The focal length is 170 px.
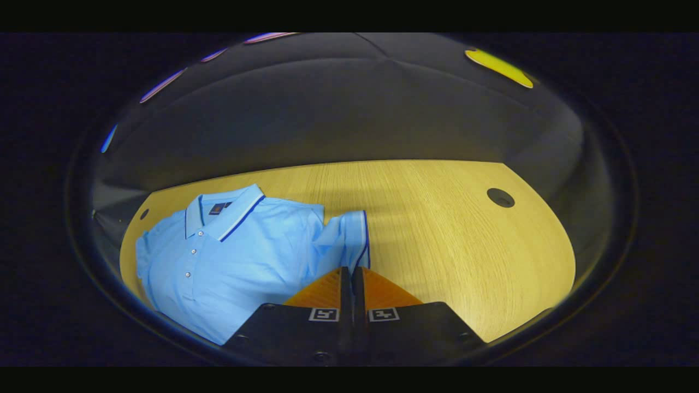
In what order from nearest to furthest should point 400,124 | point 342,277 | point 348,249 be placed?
point 342,277, point 348,249, point 400,124

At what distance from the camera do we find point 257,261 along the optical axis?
159 millimetres

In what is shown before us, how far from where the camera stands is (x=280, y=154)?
0.28 meters

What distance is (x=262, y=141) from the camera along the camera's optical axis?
0.24 m

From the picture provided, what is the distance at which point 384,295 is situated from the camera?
9.2cm

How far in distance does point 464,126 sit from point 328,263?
0.35m

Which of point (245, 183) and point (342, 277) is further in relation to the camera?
point (245, 183)

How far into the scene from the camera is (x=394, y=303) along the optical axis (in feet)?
0.27

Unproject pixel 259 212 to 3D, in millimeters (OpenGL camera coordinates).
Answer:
(-130, -4, -212)

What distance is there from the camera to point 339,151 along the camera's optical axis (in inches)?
11.20

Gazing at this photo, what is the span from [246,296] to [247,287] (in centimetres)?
1.4

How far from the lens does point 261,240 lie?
0.588ft

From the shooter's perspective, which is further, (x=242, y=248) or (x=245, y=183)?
(x=245, y=183)

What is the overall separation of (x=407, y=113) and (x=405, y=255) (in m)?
0.23

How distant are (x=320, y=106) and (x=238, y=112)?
0.14 metres

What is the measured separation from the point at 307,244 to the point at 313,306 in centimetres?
10.5

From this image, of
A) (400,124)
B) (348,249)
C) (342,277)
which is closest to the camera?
(342,277)

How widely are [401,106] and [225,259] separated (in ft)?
1.14

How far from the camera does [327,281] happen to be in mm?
112

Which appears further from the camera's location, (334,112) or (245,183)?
(245,183)

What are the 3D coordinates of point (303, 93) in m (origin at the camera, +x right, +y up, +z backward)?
(-0.063, 0.180, -0.160)

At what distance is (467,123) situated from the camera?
0.659ft

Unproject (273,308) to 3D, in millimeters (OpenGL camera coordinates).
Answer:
(-41, -60, -64)
